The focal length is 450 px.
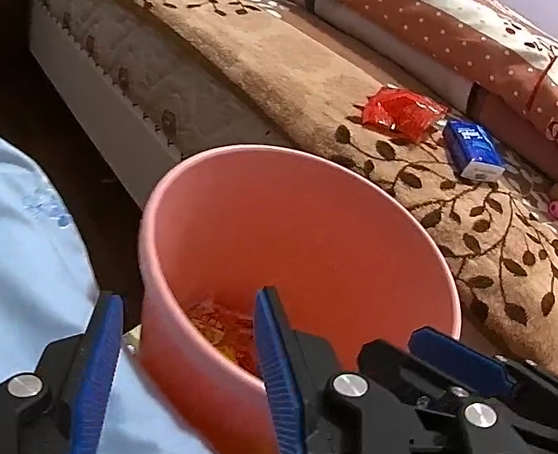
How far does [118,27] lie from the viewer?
0.70 m

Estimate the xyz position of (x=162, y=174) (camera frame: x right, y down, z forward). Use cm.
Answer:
(-19.4, -8.7, 73.0)

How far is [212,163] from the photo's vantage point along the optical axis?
12.52 inches

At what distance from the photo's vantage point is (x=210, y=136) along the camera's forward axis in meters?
0.61

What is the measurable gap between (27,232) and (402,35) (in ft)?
1.87

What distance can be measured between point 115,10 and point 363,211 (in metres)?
0.61

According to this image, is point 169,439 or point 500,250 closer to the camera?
point 169,439

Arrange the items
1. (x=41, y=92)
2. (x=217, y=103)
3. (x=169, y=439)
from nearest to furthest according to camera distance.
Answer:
1. (x=169, y=439)
2. (x=217, y=103)
3. (x=41, y=92)

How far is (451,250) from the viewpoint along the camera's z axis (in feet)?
1.34

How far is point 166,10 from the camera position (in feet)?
1.97

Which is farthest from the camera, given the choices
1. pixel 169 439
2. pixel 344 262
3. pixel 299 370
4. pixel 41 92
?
pixel 41 92

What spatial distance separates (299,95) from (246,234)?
0.20 metres

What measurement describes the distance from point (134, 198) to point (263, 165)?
1.778 ft

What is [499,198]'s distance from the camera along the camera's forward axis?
459mm

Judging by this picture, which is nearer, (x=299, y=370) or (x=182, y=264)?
(x=299, y=370)

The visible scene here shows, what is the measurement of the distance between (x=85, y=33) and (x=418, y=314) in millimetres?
832

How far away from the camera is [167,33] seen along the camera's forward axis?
0.60m

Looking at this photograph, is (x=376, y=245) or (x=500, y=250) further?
(x=500, y=250)

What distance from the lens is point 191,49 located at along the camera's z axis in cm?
57.1

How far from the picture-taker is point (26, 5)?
38.04 inches

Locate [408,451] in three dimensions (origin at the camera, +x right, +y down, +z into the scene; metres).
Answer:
(0.023, 0.037, 0.067)

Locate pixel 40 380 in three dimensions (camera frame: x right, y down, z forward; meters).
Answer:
(-0.043, 0.030, 0.072)

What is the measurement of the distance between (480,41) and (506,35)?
4.1 cm
